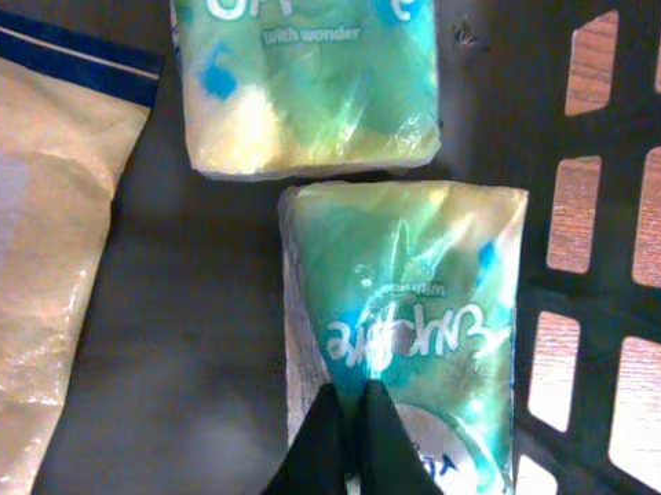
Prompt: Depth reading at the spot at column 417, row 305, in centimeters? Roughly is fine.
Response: roughly 10 centimeters

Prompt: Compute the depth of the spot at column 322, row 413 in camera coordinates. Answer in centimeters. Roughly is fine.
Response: roughly 8 centimeters

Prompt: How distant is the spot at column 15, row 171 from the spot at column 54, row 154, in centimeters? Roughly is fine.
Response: roughly 1 centimeter

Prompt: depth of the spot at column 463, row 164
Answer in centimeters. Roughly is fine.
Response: roughly 15 centimeters

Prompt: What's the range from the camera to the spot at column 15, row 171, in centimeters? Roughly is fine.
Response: roughly 12 centimeters

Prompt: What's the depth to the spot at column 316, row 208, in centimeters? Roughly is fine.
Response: roughly 10 centimeters

